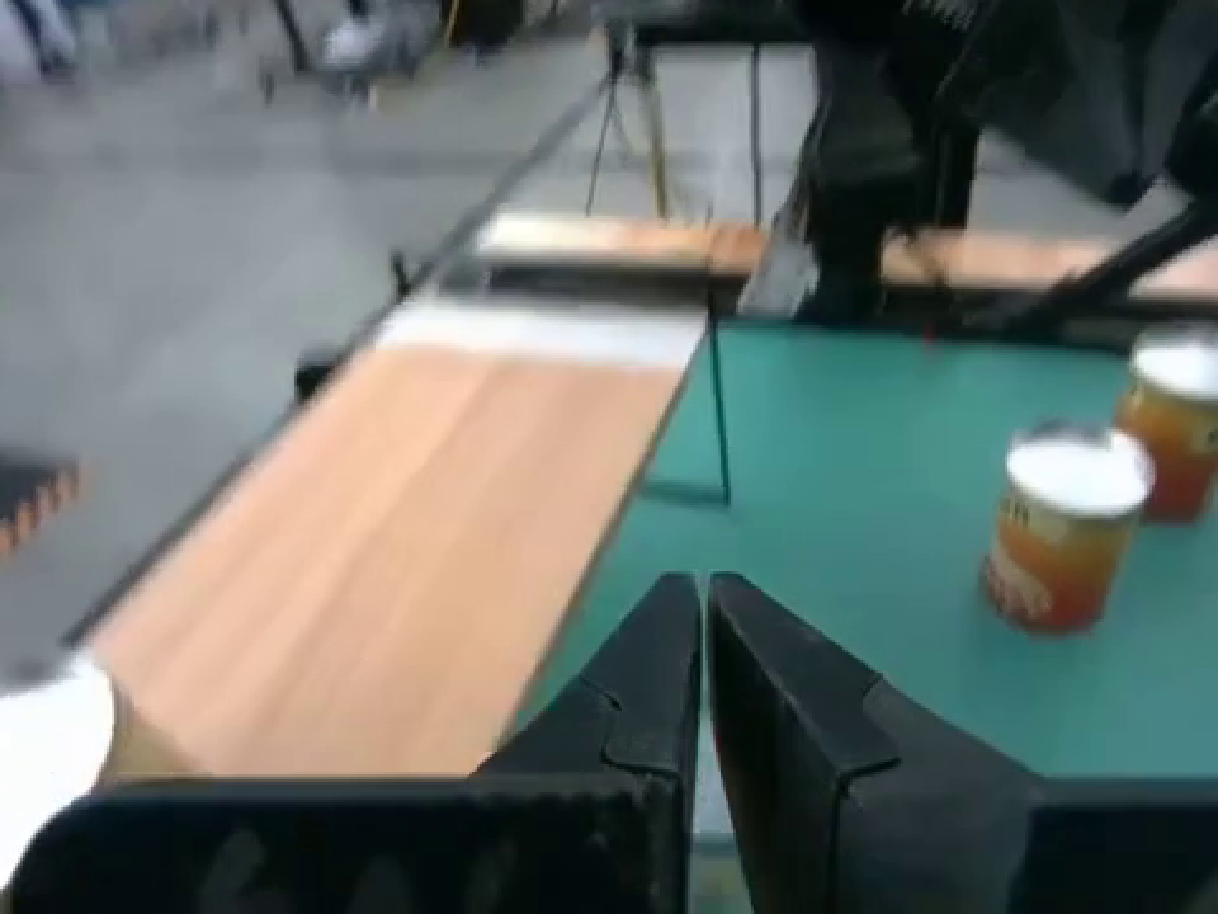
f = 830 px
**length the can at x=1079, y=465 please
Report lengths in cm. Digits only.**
11

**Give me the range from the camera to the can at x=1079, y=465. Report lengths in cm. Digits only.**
41

